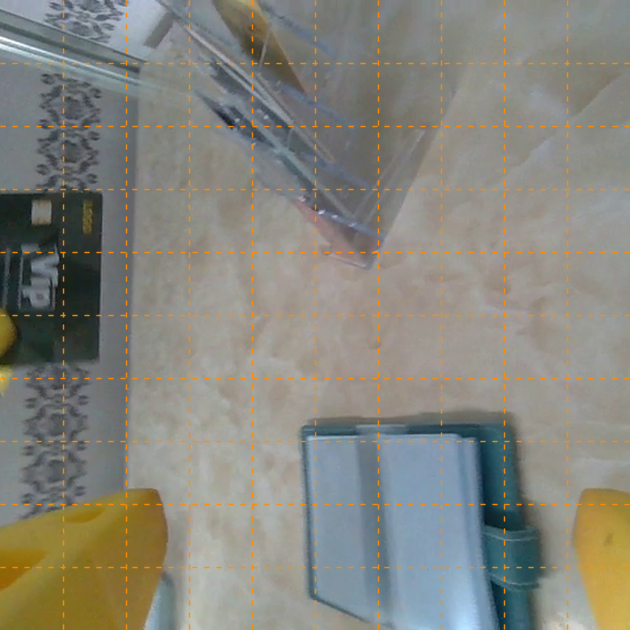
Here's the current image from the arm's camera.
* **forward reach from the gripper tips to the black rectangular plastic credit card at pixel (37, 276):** 15.1 centimetres.
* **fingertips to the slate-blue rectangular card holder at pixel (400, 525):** 1.6 centimetres right / 12.5 centimetres down / 11.3 centimetres forward.
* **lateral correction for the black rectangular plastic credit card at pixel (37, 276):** Left.
